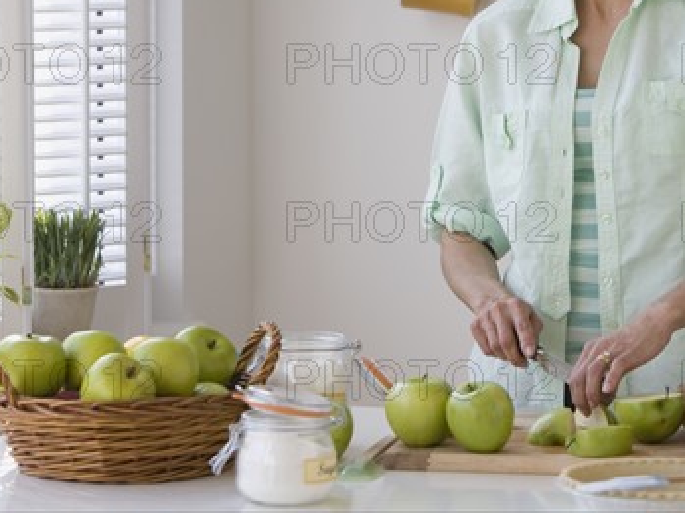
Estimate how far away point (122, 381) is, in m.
2.088
